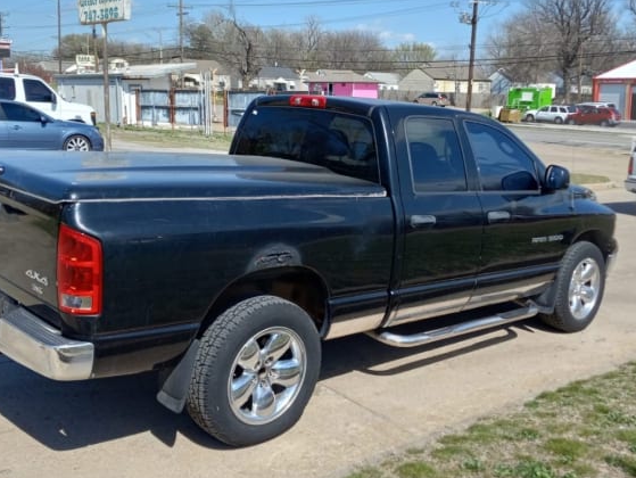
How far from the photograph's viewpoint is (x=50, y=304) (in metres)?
3.49

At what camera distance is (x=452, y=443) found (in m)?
4.15

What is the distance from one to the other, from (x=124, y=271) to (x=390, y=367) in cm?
257

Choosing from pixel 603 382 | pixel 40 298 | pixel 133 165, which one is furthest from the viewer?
pixel 603 382

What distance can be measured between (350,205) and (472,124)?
62.6 inches

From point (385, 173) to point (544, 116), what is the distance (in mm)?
58222

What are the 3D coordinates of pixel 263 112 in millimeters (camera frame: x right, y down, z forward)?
(-417, -971, 5666)

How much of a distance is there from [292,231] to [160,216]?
0.78m

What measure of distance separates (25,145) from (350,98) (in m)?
12.5

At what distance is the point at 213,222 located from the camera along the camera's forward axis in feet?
12.1

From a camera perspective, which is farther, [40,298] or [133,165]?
[133,165]

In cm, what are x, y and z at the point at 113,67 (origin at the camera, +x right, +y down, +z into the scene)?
(-1414, -1184, 5131)

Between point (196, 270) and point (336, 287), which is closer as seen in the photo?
point (196, 270)

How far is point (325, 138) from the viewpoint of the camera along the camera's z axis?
507cm

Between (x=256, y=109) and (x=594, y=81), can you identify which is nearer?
(x=256, y=109)

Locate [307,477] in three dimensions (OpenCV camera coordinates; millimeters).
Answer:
(-51, 1199, 3797)

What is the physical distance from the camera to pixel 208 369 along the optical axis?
376 cm

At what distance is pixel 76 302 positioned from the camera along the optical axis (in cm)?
337

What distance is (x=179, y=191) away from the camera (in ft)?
11.9

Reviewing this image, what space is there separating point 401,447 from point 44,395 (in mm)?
2212

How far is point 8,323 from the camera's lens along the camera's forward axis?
3663mm

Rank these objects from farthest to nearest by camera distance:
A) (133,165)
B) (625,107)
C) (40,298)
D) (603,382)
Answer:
(625,107), (603,382), (133,165), (40,298)

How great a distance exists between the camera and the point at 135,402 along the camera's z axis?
4648 millimetres
